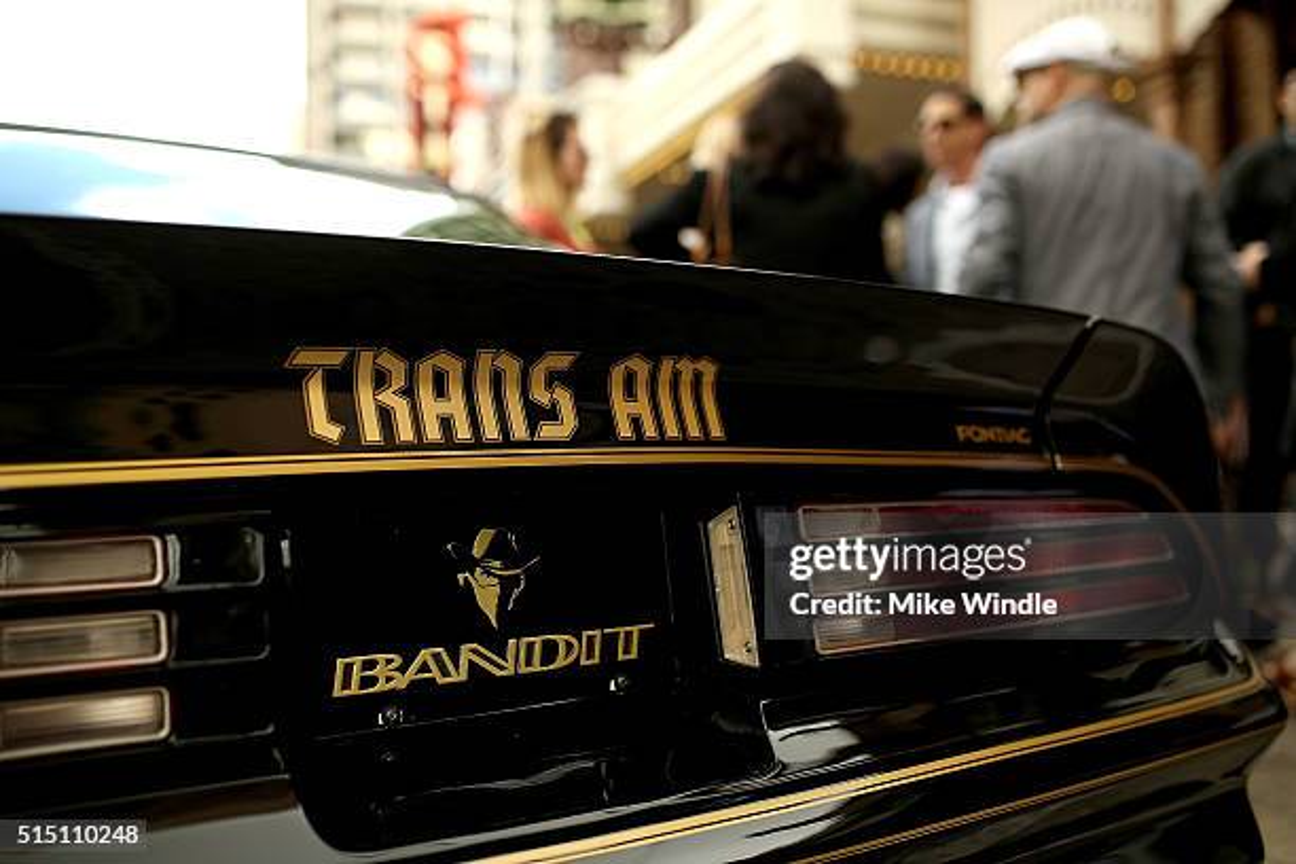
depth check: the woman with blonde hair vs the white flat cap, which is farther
woman with blonde hair
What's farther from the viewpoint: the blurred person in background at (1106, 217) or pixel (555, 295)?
blurred person in background at (1106, 217)
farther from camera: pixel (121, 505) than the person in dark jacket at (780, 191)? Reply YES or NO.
NO
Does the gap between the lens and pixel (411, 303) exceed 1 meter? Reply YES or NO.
YES
